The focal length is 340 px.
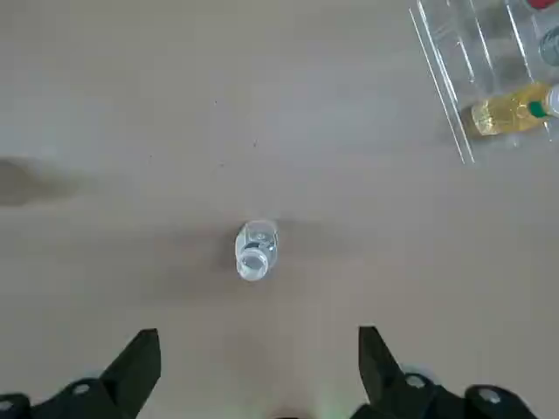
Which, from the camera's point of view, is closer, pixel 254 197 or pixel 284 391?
pixel 254 197

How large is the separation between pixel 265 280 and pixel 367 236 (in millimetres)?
208

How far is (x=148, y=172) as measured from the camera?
620 mm

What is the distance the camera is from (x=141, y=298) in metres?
0.655

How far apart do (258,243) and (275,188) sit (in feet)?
0.501

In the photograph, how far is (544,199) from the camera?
0.609m

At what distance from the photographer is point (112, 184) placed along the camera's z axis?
624 millimetres

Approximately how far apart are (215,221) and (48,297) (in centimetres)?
36.7

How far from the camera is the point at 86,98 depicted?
0.602m

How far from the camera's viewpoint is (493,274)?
63.3 cm

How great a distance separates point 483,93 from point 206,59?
0.488 meters

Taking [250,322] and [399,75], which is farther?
[250,322]

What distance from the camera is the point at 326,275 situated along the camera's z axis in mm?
642

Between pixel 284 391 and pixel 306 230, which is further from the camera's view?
pixel 284 391

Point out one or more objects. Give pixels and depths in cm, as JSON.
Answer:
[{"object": "yellowish bottle", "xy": [511, 108], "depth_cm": 48.6}]

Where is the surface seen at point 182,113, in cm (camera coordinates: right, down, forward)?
(-17.5, -17.5, 60.3)

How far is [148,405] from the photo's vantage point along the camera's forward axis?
687mm

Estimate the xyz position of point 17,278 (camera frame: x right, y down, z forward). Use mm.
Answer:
(-513, 132, 654)
